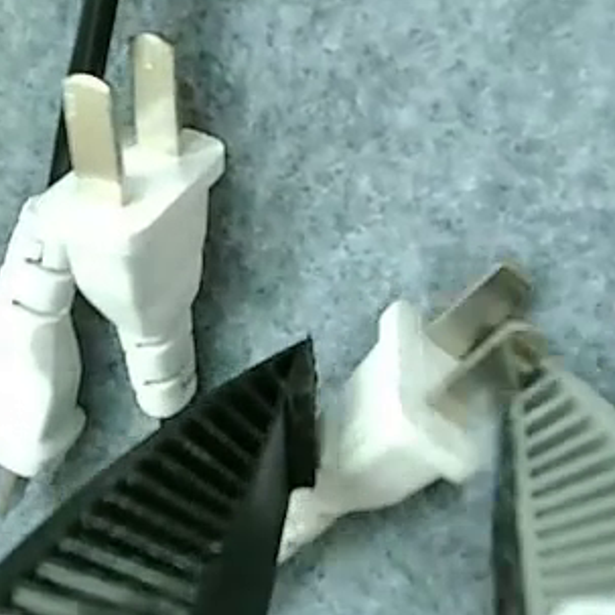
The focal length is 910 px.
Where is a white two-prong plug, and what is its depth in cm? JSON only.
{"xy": [114, 234], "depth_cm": 10.5}
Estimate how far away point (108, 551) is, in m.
0.09
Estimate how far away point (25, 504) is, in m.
0.15
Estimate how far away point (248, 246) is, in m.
0.12
